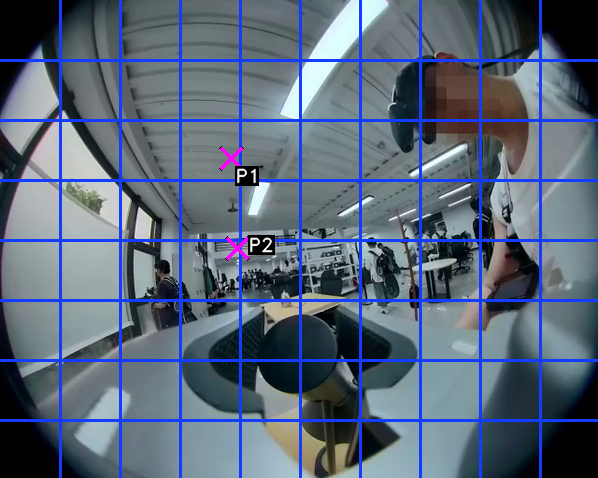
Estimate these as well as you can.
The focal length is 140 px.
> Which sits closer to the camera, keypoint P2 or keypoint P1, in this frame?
keypoint P1
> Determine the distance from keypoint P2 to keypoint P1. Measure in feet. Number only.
13.5
